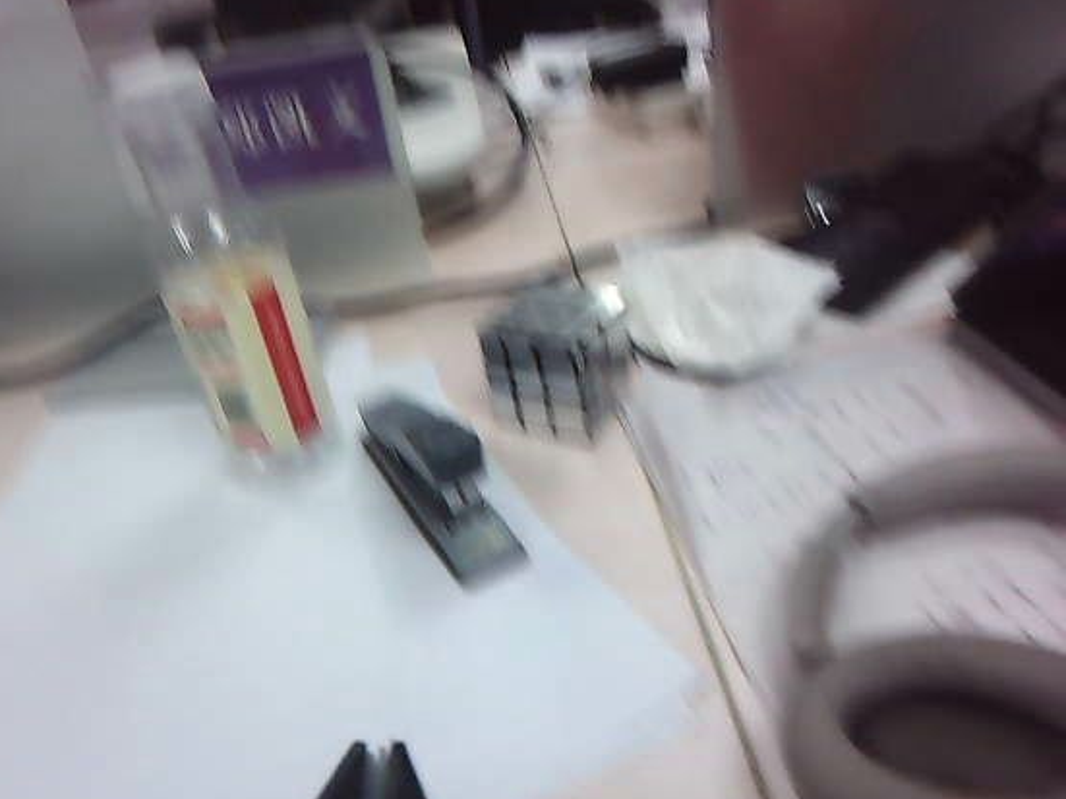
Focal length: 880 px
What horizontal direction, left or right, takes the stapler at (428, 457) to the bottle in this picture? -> left
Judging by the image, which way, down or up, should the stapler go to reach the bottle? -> up
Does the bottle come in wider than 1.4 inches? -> yes
